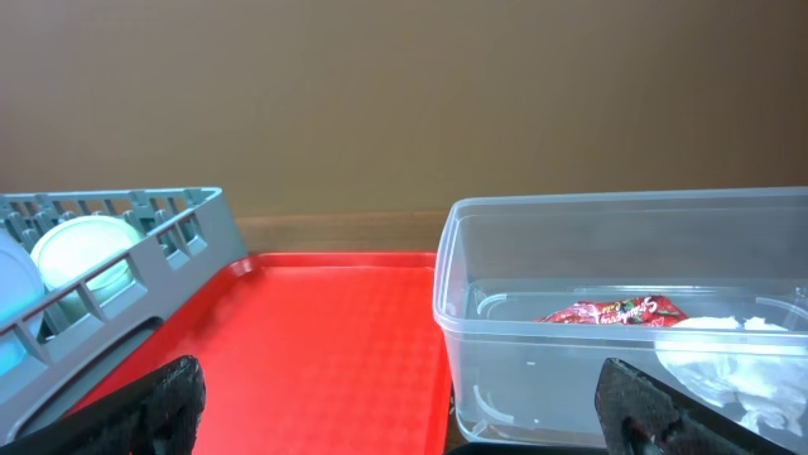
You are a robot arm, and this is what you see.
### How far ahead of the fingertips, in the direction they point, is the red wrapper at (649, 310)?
21.4 centimetres.

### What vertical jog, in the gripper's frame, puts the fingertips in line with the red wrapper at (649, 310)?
Down by 13.6 centimetres.

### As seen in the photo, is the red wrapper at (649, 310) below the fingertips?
No.

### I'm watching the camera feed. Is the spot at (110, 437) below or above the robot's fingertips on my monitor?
Below.

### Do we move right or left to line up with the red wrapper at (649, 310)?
Right.

